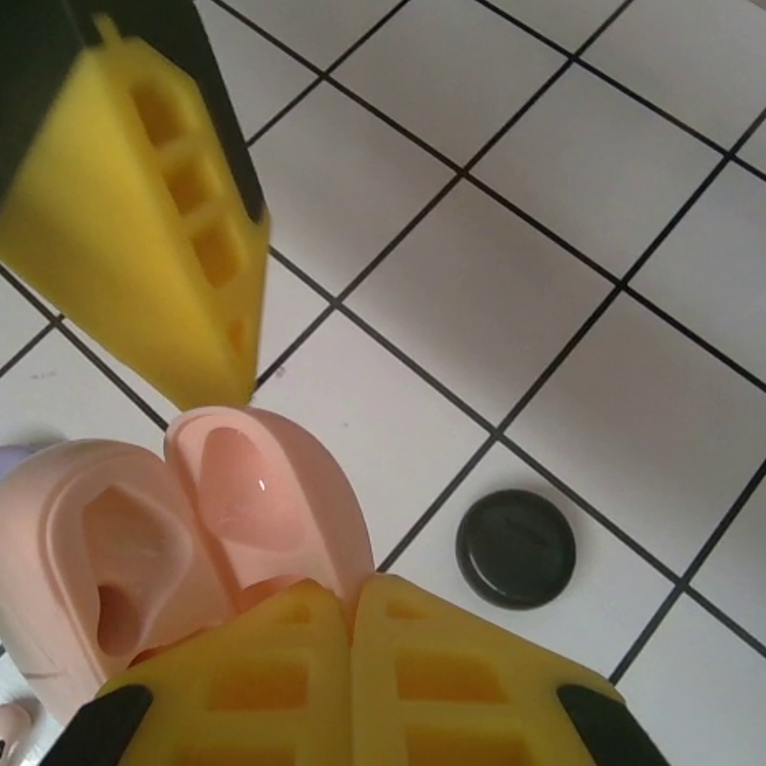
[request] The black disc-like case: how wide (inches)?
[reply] About 1.9 inches.
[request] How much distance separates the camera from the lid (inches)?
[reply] About 3.4 inches.
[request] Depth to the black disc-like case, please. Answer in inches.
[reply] About 10.5 inches.
